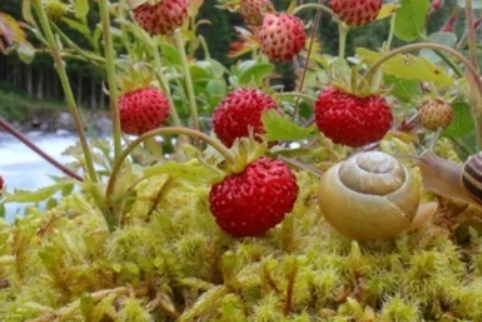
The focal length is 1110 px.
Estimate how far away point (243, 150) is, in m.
0.22
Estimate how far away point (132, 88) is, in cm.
26.1
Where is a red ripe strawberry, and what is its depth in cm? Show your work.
Pixel: (254, 198)
Opposite edges: (215, 220), (294, 175)
Size in the image = √((294 − 215)² + (220 − 175)²) = 91 px
Real size ≈ 1.8 cm
Depth = focal length × real size ÷ size in the image = 1110 × 1.8 ÷ 91 = 22.0 cm
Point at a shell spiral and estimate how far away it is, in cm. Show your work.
Pixel: (368, 196)
Opposite edges: (319, 195), (418, 199)
Size in the image = √((418 − 319)² + (199 − 195)²) = 99 px
Real size ≈ 1.9 cm
Depth = focal length × real size ÷ size in the image = 1110 × 1.9 ÷ 99 = 21.3 cm
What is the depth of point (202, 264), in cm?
22.2
